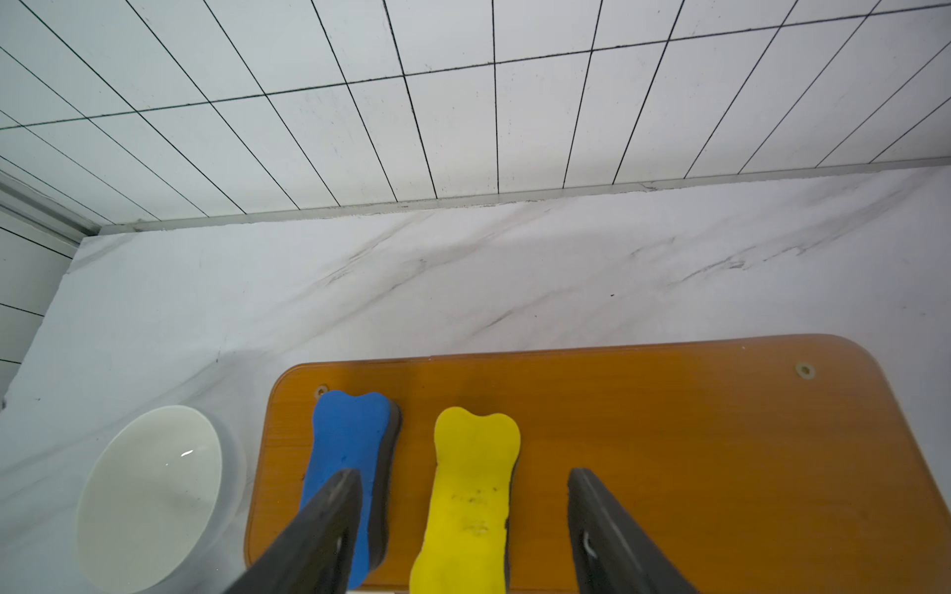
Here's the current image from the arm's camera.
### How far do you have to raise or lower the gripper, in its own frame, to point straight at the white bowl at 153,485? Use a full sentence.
The up/down offset of the white bowl at 153,485 from the tool axis, in the gripper's own frame, is 7.7 inches down.

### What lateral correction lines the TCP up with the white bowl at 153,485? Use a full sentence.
Measured sideways from the fingers, the position of the white bowl at 153,485 is 11.4 inches to the left.

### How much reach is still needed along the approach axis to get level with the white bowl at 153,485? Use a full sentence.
Along the gripper's pointing direction, the white bowl at 153,485 lies ahead of the fingertips by 5.4 inches.

